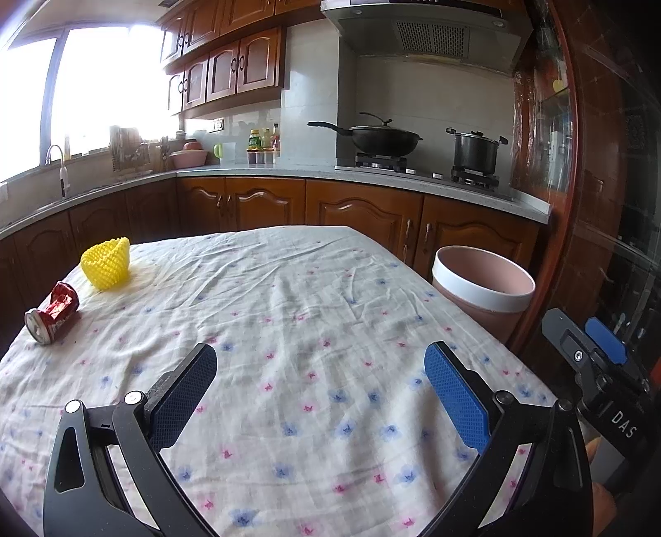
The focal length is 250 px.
Estimate the camera's range to the wok at (x=380, y=139).
roughly 0.934 metres

At what distance from the camera does the table at (x=298, y=298) appear?
roughly 0.318 metres

Please tell me the depth of the pot at (x=475, y=151) as seen from the camera.
roughly 0.800 metres

The pot at (x=475, y=151) from the wok at (x=380, y=139), distance?
roughly 0.404 metres

How far back from the lens is the surface at (x=373, y=309)?
roughly 0.298 metres

